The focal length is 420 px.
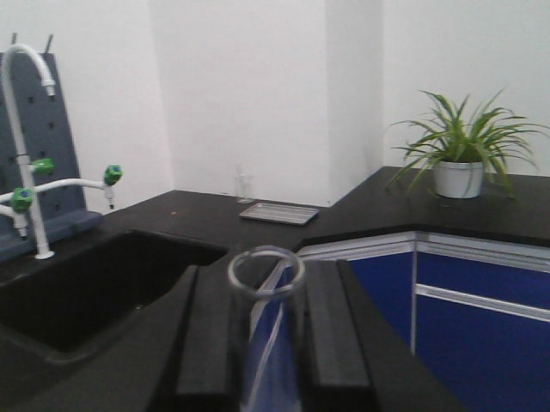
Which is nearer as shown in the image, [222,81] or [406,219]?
[406,219]

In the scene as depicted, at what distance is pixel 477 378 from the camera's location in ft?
4.282

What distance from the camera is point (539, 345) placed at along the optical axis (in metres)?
1.187

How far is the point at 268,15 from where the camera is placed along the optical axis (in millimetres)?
1355

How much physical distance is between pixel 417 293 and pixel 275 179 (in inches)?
23.34

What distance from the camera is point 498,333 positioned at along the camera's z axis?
1.239 metres

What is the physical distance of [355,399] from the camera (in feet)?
0.228

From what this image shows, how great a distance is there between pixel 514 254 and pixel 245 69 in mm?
990

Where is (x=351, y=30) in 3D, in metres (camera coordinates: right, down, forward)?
(0.301, -0.547, 1.483)

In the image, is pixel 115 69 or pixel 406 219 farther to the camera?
pixel 115 69

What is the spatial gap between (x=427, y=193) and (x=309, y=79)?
0.603 m

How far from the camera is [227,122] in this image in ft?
5.075

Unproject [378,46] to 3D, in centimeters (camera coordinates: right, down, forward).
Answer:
(47.3, -59.0, 178.5)

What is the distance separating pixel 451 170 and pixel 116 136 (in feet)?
3.790

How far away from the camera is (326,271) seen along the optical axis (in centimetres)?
10.4

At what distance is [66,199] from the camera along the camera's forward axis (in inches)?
51.98

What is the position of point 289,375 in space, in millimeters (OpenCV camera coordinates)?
(5, 40, 91)

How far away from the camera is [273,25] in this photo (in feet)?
4.446

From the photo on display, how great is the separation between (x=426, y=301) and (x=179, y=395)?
1.397m

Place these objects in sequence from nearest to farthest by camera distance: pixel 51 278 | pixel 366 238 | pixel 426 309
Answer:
pixel 51 278 → pixel 366 238 → pixel 426 309

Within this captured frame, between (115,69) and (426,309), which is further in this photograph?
(115,69)

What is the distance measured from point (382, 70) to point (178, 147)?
0.943 m

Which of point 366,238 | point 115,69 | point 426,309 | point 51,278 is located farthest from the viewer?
point 115,69
